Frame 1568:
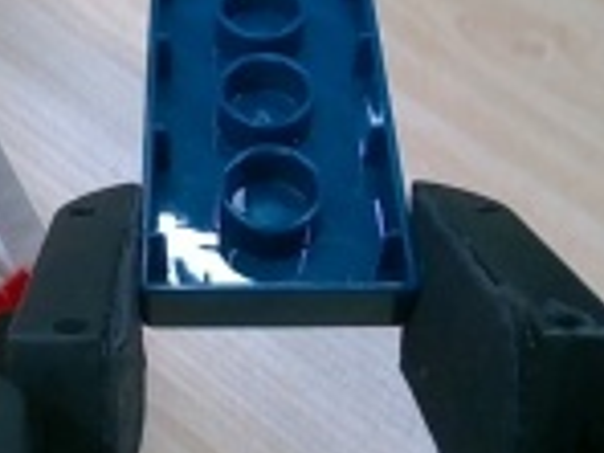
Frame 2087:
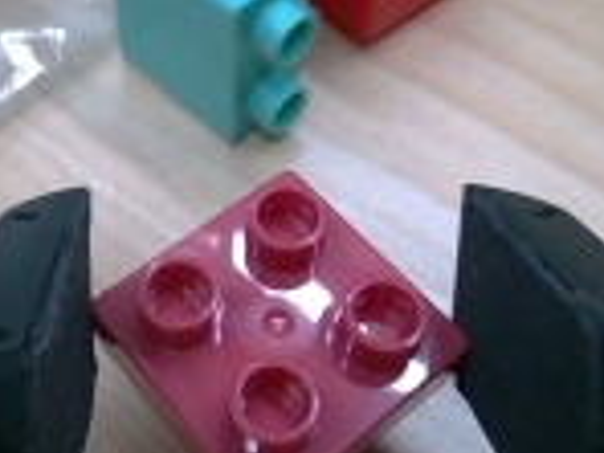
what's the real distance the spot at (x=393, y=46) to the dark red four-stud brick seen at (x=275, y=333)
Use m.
0.086 meters
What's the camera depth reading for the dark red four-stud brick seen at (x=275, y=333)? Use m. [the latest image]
0.089 meters
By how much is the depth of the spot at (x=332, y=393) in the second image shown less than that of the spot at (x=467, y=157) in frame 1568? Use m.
0.162 meters
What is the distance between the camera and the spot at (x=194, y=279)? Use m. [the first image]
0.102 meters
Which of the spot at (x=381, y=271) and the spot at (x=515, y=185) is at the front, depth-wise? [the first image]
the spot at (x=381, y=271)
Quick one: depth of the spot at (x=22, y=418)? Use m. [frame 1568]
0.067 meters
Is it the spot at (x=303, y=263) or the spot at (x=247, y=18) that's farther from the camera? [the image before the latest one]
the spot at (x=247, y=18)
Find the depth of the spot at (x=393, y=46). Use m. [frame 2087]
0.161 meters
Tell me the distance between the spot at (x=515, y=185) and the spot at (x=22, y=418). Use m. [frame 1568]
0.198 meters
